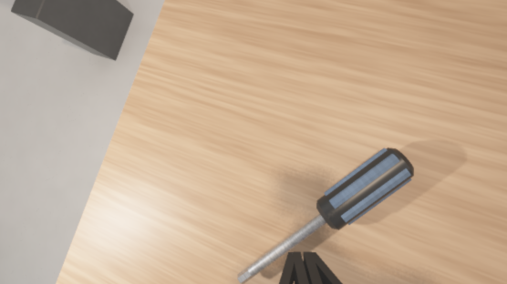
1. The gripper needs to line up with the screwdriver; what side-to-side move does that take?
Measured sideways from the fingers, the position of the screwdriver is 39 mm right.
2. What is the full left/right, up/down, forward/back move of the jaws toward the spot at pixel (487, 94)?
To bring the fingertips to the spot at pixel (487, 94), the gripper must move 137 mm right, 56 mm up and 98 mm forward.
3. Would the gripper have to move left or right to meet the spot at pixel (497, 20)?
The side of the gripper that the spot at pixel (497, 20) is on is the right.
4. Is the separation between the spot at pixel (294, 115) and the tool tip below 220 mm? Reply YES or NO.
YES
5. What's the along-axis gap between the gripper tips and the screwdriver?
The screwdriver lies ahead of the gripper tips, along the gripper axis, by 76 mm.
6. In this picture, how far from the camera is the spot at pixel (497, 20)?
The spot at pixel (497, 20) appears at a camera distance of 200 mm.
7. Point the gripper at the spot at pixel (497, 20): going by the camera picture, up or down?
In image space, the end effector points at the spot at pixel (497, 20) after moving up.
